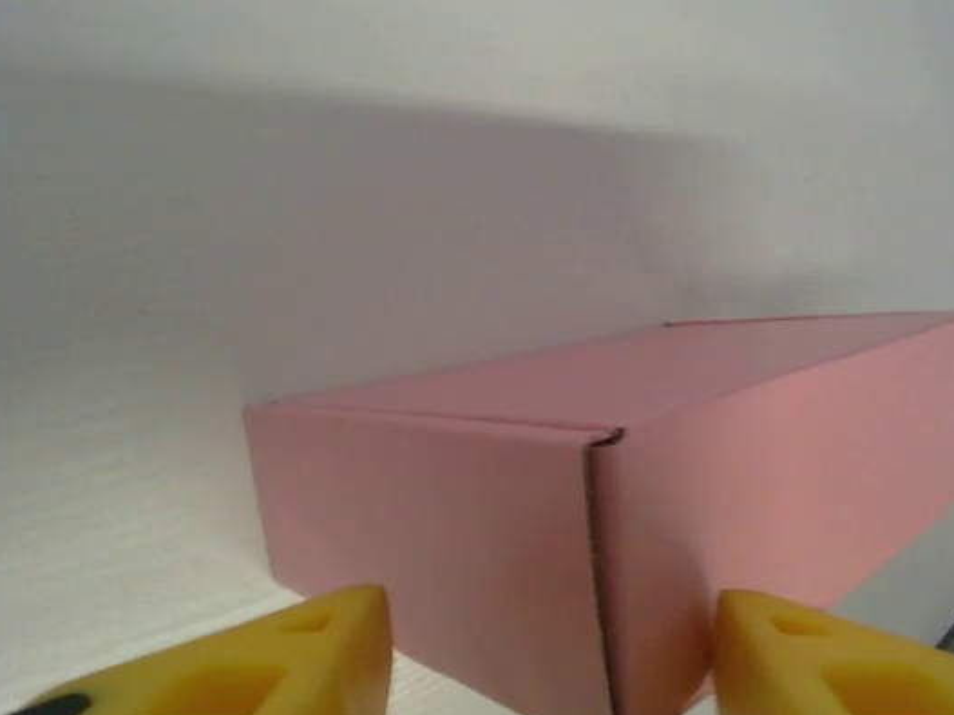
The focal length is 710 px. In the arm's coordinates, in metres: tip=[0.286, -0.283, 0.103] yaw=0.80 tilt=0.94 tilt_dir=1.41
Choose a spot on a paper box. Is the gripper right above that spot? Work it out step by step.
Paper box: pixel (551, 509)
Spot straight below the gripper: (565, 623)
Error right in the picture ~ -0.009 m
Error up in the picture ~ 0.016 m
Picture right, in the arm's axes = (cos(yaw), sin(yaw)) = (cos(0.80), sin(0.80)) = (0.697, 0.717)
Picture up, in the arm's axes = (-sin(yaw), cos(yaw)) = (-0.717, 0.697)
Move = error right * picture right + error up * picture up = -0.009 * (0.697, 0.717) + 0.016 * (-0.717, 0.697) = (-0.018, 0.005) m
Goal = tip + move = (0.286, -0.283) + (-0.018, 0.005) = (0.268, -0.278) m
Distance to move = sqrt((-0.018)**2 + 0.005**2) = 0.019 m
Lined up (within 0.02 m)? 0.019 < 0.02, so yes
